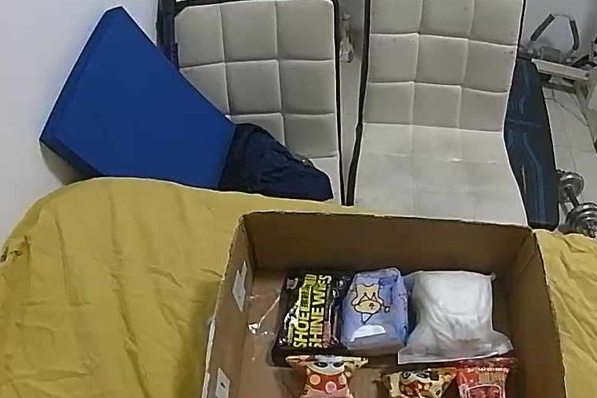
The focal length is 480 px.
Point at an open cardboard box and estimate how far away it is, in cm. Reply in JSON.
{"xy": [550, 334], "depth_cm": 45.3}
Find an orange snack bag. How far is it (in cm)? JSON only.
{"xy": [327, 390], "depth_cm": 45.9}
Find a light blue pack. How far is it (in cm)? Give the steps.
Location: (375, 308)
Opposite edges: (340, 312), (408, 312)
Size in pixels = 408 - 340 = 68 px
Actual size ≈ 7.7 cm
Distance = focal length · actual size / size in pixels = 480 · 7.7 / 68 = 54.4 cm
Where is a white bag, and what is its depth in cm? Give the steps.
Location: (452, 314)
Opposite edges: (450, 270), (455, 360)
Size in pixels = √((455 - 450)² + (360 - 270)²) = 90 px
Actual size ≈ 10.1 cm
Distance = focal length · actual size / size in pixels = 480 · 10.1 / 90 = 53.9 cm
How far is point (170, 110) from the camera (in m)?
0.873
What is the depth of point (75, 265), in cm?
58.3
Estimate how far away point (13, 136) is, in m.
0.571
